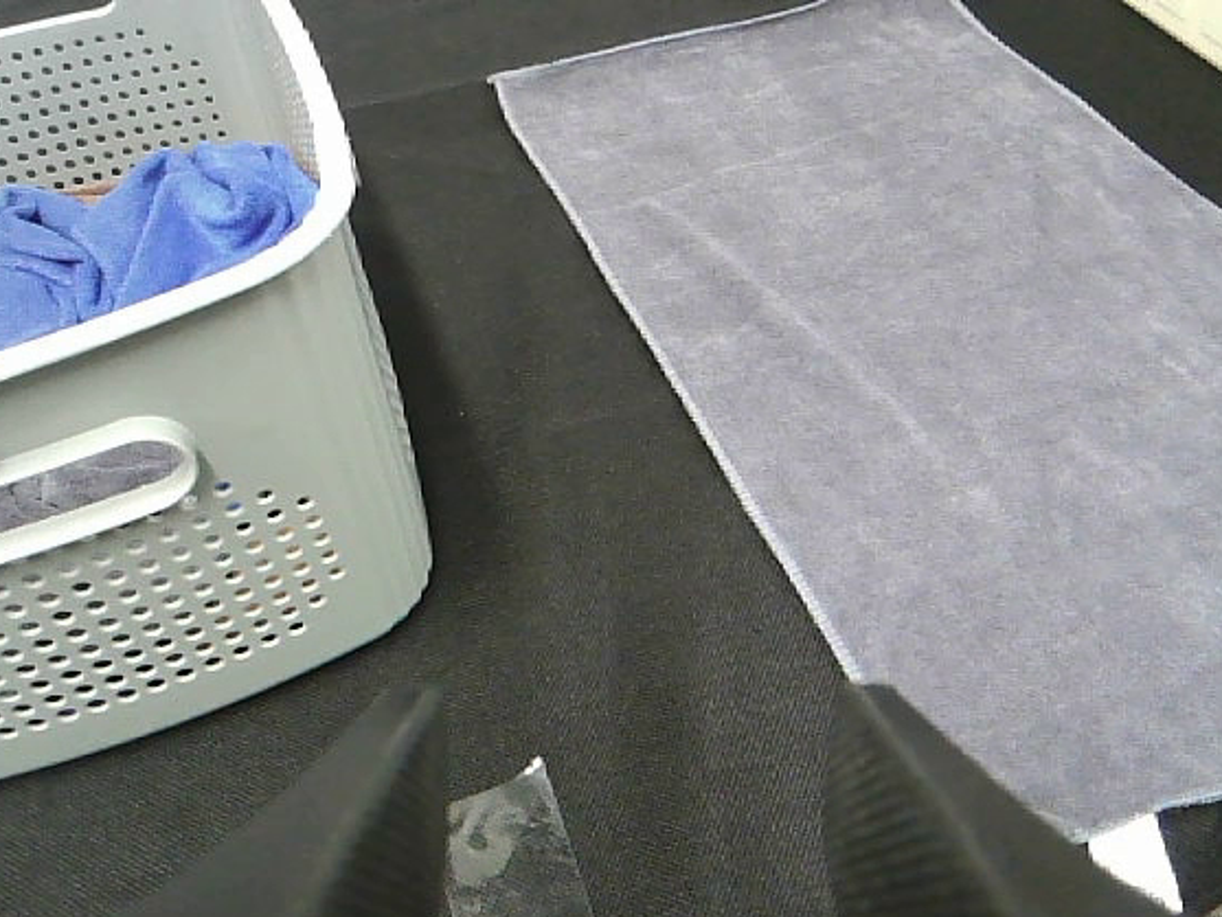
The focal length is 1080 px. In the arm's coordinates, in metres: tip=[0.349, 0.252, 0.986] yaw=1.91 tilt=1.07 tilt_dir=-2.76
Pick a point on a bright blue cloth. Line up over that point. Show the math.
Bright blue cloth: at (112, 231)
Spot straight below the gripper: below the image
Offset right in the image: about -0.234 m
Offset up in the image: about 0.337 m
Image right, in the arm's axes = (cos(yaw), sin(yaw)) = (cos(1.91), sin(1.91)) = (-0.333, 0.943)
Image up, in the arm's axes = (-sin(yaw), cos(yaw)) = (-0.943, -0.333)
Move = offset right * image right + offset up * image up = -0.234 * (-0.333, 0.943) + 0.337 * (-0.943, -0.333) = (-0.240, -0.333) m
Goal = tip + move = (0.349, 0.252) + (-0.240, -0.333) = (0.109, -0.081) m
Length of the move = sqrt((-0.240)^2 + (-0.333)^2) = 0.410 m
Lined up already (within 0.02 m)? 0.410 >= 0.02, so no
